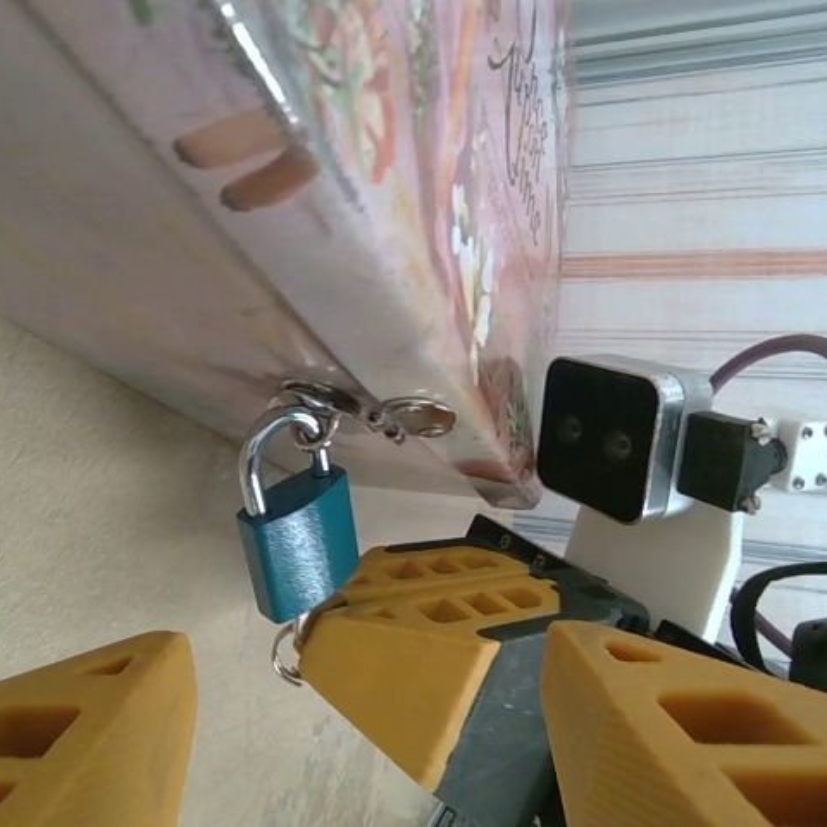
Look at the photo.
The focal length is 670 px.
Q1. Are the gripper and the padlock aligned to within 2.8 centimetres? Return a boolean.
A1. True

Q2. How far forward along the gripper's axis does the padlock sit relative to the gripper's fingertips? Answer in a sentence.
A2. The axial distance from the jaws to the padlock is 3.7 centimetres.

